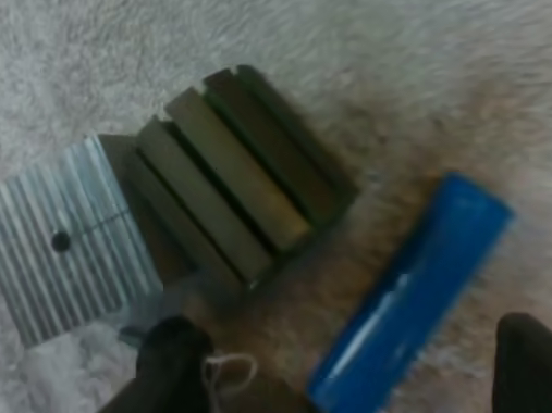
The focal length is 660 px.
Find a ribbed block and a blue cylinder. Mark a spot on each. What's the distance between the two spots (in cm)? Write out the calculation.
Ribbed block: pixel (245, 178), depth ~ 14.1 cm
Blue cylinder: pixel (413, 295), depth ~ 15.3 cm
Gap in the image plane ~ 4.6 cm
Depth gap = 15.3 - 14.1 = 1.2 cm
Total distance = sqrt(gap in the image plane**2 + depth gap**2) = sqrt(4.6**2 + 1.2**2) = 4.8 cm
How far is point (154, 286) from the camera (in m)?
0.151
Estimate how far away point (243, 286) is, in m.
0.141
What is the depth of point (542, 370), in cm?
8.5
